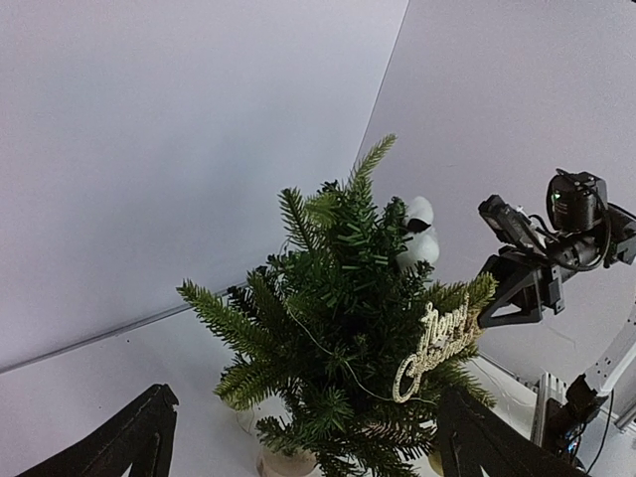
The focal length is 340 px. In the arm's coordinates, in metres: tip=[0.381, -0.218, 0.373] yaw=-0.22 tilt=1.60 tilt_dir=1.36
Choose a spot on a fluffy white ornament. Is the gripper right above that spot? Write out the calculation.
Fluffy white ornament: at (422, 247)
Going straight down, the gripper lands: below the image
Offset right in the image: about 0.084 m
Offset up in the image: about 0.147 m
Image right, in the arm's axes = (cos(yaw), sin(yaw)) = (cos(-0.22), sin(-0.22)) = (0.976, -0.218)
Image up, in the arm's axes = (-sin(yaw), cos(yaw)) = (0.218, 0.976)
Move = offset right * image right + offset up * image up = 0.084 * (0.976, -0.218) + 0.147 * (0.218, 0.976) = (0.114, 0.125) m
Goal = tip + move = (0.381, -0.218) + (0.114, 0.125) = (0.495, -0.093) m
Length of the move = sqrt(0.114^2 + 0.125^2) = 0.169 m
Lined up (within 0.02 m)? 0.169 >= 0.02, so no
